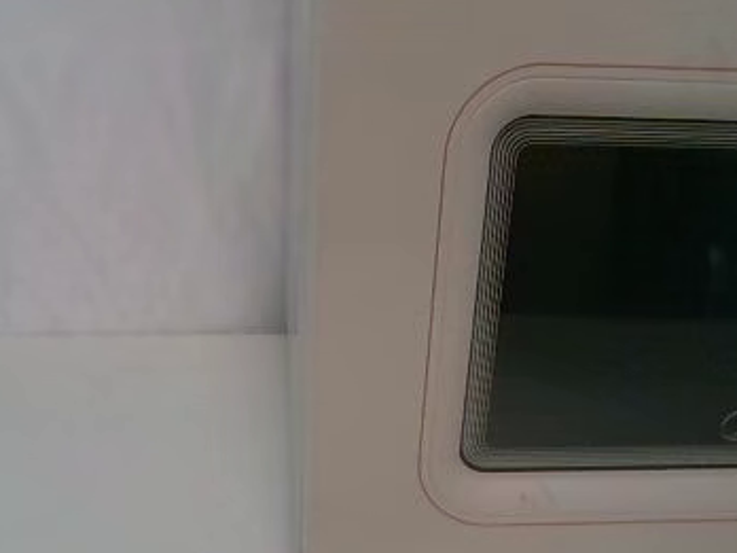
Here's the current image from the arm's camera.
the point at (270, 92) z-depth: 526 mm
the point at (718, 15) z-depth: 242 mm
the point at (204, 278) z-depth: 566 mm
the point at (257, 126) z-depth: 533 mm
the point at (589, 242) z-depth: 271 mm
